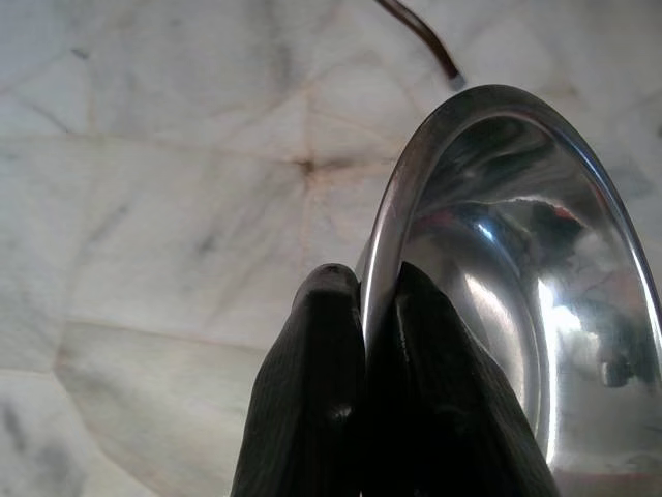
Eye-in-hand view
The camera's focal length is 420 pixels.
What's the depth of the large steel bowl at x=495, y=301 in this frame?
18.1 cm.
Tell me how far into the scene point x=207, y=118 sits, measured from the camera.
80.4 cm.
Check the photo: how much farther is point x=622, y=49 than point x=560, y=300?
61.8 cm.
Depth order question: does point x=497, y=340 come after point x=128, y=437 going away from the camera?
No.
camera to point x=579, y=454 distance pls
17.6 cm.
Estimate how far from the lens point x=409, y=23 is.
70.0 cm.
